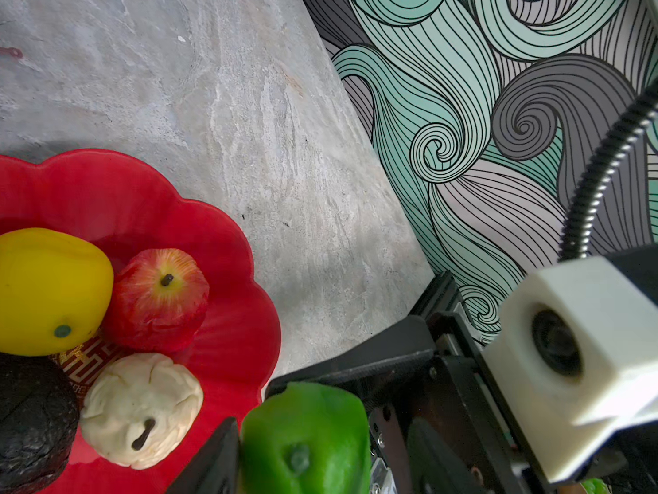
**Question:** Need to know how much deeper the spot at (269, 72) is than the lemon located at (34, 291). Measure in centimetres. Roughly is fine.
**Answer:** Roughly 30 centimeters farther from the camera.

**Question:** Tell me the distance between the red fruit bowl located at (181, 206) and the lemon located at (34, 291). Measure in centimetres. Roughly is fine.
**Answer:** Around 11 centimeters, point to point.

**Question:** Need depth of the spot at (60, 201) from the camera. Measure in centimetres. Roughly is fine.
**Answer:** The depth is 21 centimeters.

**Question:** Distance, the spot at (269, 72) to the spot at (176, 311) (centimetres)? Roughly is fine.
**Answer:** Somewhere around 38 centimeters.

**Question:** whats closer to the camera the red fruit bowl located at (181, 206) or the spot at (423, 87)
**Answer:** The red fruit bowl located at (181, 206) sits closer.

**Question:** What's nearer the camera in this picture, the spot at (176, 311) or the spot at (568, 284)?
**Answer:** the spot at (568, 284)

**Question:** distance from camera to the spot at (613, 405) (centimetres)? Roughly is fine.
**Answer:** Approximately 7 centimeters.

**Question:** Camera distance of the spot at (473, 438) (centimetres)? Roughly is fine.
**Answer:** The camera is 12 centimeters from the spot at (473, 438).

